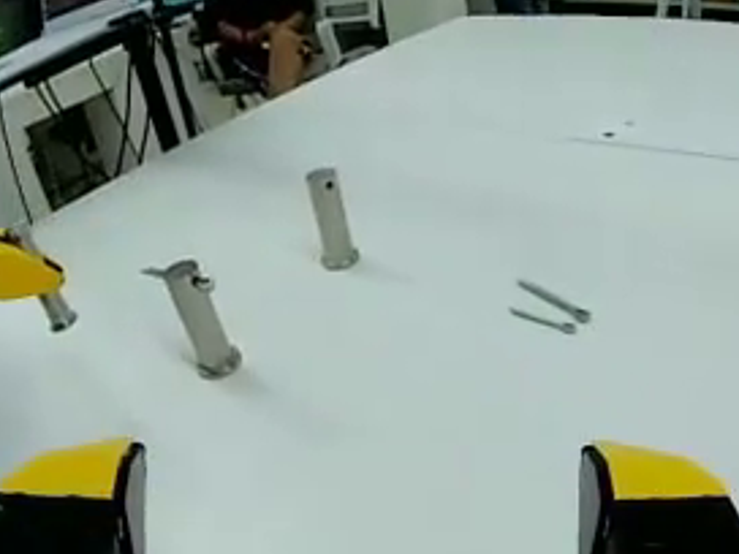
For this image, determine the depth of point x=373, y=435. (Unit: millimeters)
258 mm
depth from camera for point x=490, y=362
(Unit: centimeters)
28.3 cm
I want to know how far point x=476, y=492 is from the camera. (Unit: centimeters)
22.1 cm
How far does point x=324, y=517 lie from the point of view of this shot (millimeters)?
223 mm
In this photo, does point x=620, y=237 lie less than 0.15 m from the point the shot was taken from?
No
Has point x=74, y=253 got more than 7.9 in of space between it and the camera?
Yes
